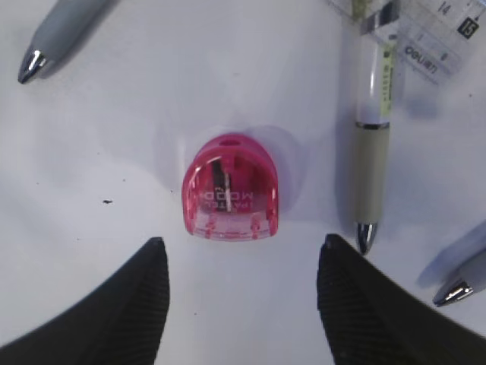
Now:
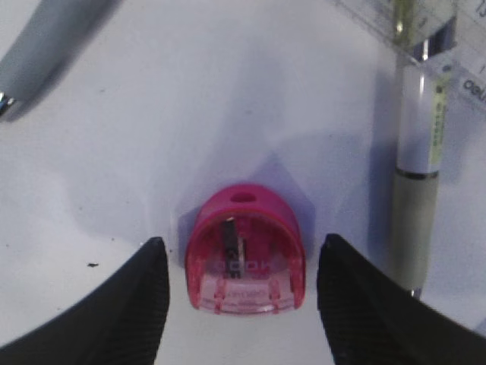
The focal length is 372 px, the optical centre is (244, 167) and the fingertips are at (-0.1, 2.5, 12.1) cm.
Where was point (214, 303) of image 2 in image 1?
[205, 230]
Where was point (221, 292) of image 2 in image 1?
[211, 223]
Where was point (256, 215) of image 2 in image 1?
[239, 155]
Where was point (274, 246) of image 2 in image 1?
[254, 182]
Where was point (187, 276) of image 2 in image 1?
[183, 208]
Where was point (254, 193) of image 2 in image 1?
[239, 140]
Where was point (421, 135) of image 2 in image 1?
[374, 93]
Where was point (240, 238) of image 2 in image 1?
[225, 174]
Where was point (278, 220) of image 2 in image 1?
[257, 160]
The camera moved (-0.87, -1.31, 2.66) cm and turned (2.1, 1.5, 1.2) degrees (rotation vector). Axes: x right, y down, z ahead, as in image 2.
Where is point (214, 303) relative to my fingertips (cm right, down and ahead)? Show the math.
In image 1: (205, 230)
Lens distortion: small
Without the rotation = (205, 230) rotated by (-2.1, -1.5, -1.2) degrees = (196, 245)
Disparity in y = 245 − 303 = -58 px
Pixels from centre = 245 − 167 = 78 px
Depth = (focal length × move down − pixels from centre × move ahead) ÷ disparity = (372 × (-1.31) − 78 × 2.66) ÷ (-58) = (-487.32 − 207.48) ÷ (-58) = -694.8 ÷ (-58) = 12.0 cm
Right of the camera = (x − centre x) × depth ÷ focal length = (214 − 244) × 12.0 ÷ 372 = -1.0 cm
Down from the camera = (y − centre y) × depth ÷ focal length = (303 − 167) × 12.0 ÷ 372 = 4.4 cm
From the fingertips = (right, down, depth) − fingertips = (-1.0, 4.4, 12.0) − (-0.1, 2.5, 12.1) = (-0.9, 1.9, -0.1) cm
Between the fingers? maybe
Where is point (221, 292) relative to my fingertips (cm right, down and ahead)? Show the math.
In image 1: (211, 223)
Lens distortion: small
Without the rotation = (211, 223) rotated by (-2.1, -1.5, -1.2) degrees = (202, 238)
Disparity in y = 238 − 292 = -54 px
Pixels from centre = 238 − 167 = 71 px
Depth = (focal length × move down − pixels from centre × move ahead) ÷ disparity = (372 × (-1.31) − 71 × 2.66) ÷ (-54) = (-487.32 − 188.86) ÷ (-54) = -676.18 ÷ (-54) = 12.5 cm
Right of the camera = (x − centre x) × depth ÷ focal length = (221 − 244) × 12.5 ÷ 372 = -0.8 cm
Down from the camera = (y − centre y) × depth ÷ focal length = (292 − 167) × 12.5 ÷ 372 = 4.2 cm
From the fingertips = (right, down, depth) − fingertips = (-0.8, 4.2, 12.5) − (-0.1, 2.5, 12.1) = (-0.7, 1.7, 0.4) cm
Between the fingers? maybe
